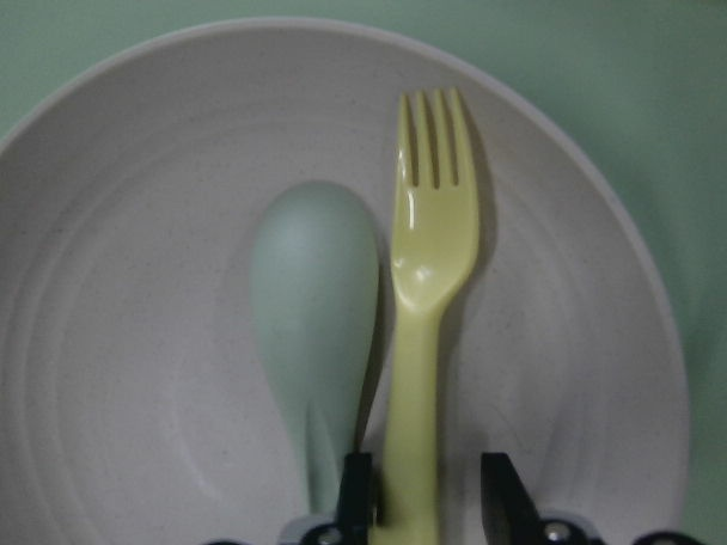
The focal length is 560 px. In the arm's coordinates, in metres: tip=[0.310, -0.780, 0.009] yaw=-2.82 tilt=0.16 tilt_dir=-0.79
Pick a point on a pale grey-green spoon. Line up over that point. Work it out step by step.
Pale grey-green spoon: pixel (313, 300)
Where the gripper would land: (426, 488)
Gap right in the image: about -0.028 m
Gap up in the image: about 0.055 m
Image right, in the arm's axes = (cos(yaw), sin(yaw)) = (cos(-2.82), sin(-2.82)) = (-0.949, -0.316)
Image up, in the arm's axes = (-sin(yaw), cos(yaw)) = (0.316, -0.949)
Move = gap right * image right + gap up * image up = -0.028 * (-0.949, -0.316) + 0.055 * (0.316, -0.949) = (0.044, -0.043) m
New position = tip + move = (0.310, -0.780) + (0.044, -0.043) = (0.354, -0.823) m
Distance to move = sqrt(0.044^2 + (-0.043)^2) = 0.062 m
Lined up to begin with (within 0.02 m)? 0.062 >= 0.02, so no
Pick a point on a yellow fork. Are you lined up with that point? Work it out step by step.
Yellow fork: pixel (425, 239)
Where the gripper would land: (426, 488)
Gap right in the image: about 0.001 m
Gap up in the image: about 0.070 m
Image right, in the arm's axes = (cos(yaw), sin(yaw)) = (cos(-2.82), sin(-2.82)) = (-0.949, -0.316)
Image up, in the arm's axes = (-sin(yaw), cos(yaw)) = (0.316, -0.949)
Move = gap right * image right + gap up * image up = 0.001 * (-0.949, -0.316) + 0.070 * (0.316, -0.949) = (0.021, -0.067) m
New position = tip + move = (0.310, -0.780) + (0.021, -0.067) = (0.331, -0.847) m
Distance to move = sqrt(0.021^2 + (-0.067)^2) = 0.070 m
Lined up (within 0.02 m)? 0.070 >= 0.02, so no
